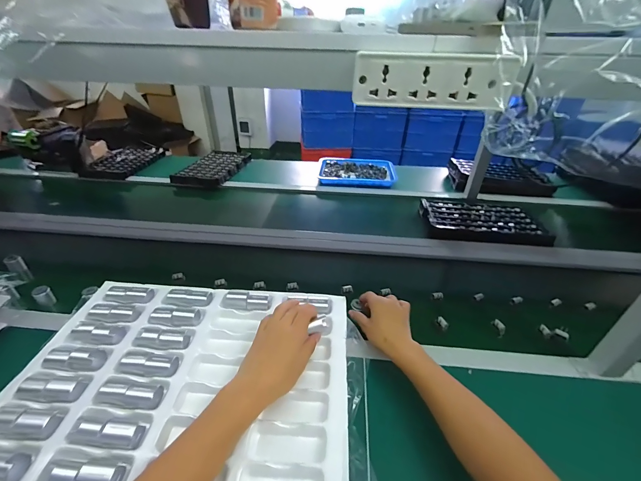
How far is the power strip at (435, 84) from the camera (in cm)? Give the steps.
Edges: (353, 77), (515, 83)
True size ~ 16.9 cm
Size in pixels = sqrt((515 - 353)**2 + (83 - 77)**2) = 162 px
Focal length ~ 300 px
Depth = focal length * true size / size in pixels = 300 * 16.9 / 162 = 31.3 cm
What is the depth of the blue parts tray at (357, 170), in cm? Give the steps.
Edges: (318, 171), (396, 174)
True size ~ 33.9 cm
Size in pixels = sqrt((396 - 318)**2 + (174 - 171)**2) = 78 px
Depth = focal length * true size / size in pixels = 300 * 33.9 / 78 = 130.4 cm
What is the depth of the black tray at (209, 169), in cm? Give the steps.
Edges: (170, 182), (250, 154)
True size ~ 37.9 cm
Size in pixels = sqrt((250 - 170)**2 + (182 - 154)**2) = 85 px
Depth = focal length * true size / size in pixels = 300 * 37.9 / 85 = 133.8 cm
